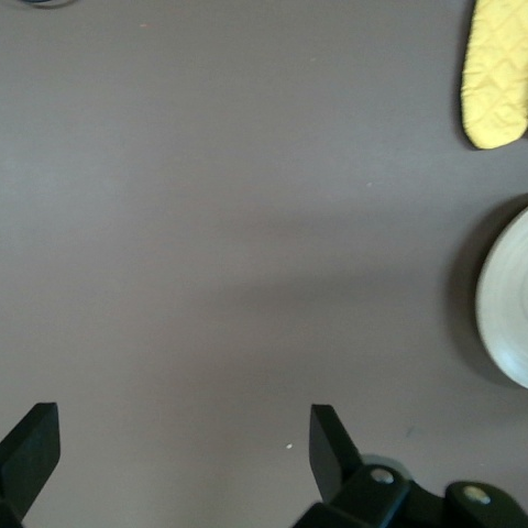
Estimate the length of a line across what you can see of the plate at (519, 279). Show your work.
True size ≈ 24.3 cm
Opposite edges: (518, 216), (518, 383)
Apparent size = 383 - 216 = 167 px
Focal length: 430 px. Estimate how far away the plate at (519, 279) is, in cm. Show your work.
Depth = focal length × true size / apparent size = 430 × 24.3 / 167 = 62.6 cm
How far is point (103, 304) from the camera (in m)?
0.573
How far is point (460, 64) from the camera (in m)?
0.566
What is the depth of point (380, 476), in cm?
10.4
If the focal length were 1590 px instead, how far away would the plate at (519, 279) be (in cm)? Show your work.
Depth = focal length × true size / apparent size = 1590 × 24.3 / 167 = 231.4 cm
